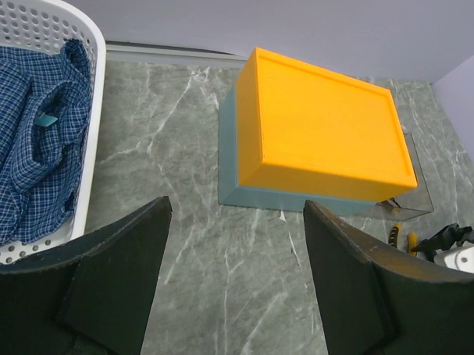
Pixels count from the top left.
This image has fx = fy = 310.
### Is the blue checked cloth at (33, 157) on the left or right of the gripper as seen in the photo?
left

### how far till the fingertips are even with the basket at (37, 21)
around 298 millimeters

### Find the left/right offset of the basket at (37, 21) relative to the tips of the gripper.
left 263 millimeters

